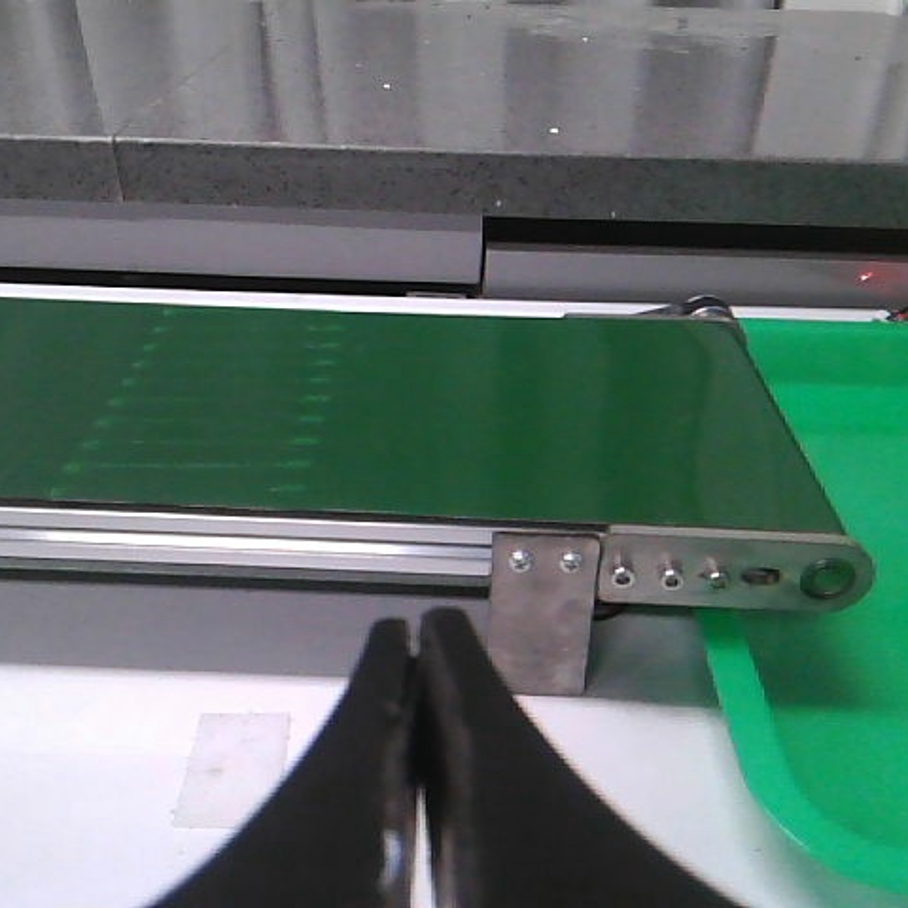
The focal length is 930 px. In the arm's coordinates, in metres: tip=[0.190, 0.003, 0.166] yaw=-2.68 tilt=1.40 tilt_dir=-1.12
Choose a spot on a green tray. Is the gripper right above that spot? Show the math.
Green tray: at (890, 570)
Spot straight below the gripper: below the picture
Error right in the picture ~ 0.193 m
Error up in the picture ~ 0.215 m
Picture right, in the arm's axes = (cos(yaw), sin(yaw)) = (cos(-2.68), sin(-2.68)) = (-0.895, -0.445)
Picture up, in the arm's axes = (-sin(yaw), cos(yaw)) = (0.445, -0.895)
Move = error right * picture right + error up * picture up = 0.193 * (-0.895, -0.445) + 0.215 * (0.445, -0.895) = (-0.077, -0.278) m
Target = tip + move = (0.190, 0.003) + (-0.077, -0.278) = (0.113, -0.275) m
Distance to move = sqrt((-0.077)**2 + (-0.278)**2) = 0.288 m
Lined up (within 0.02 m)? 0.288 >= 0.02, so no
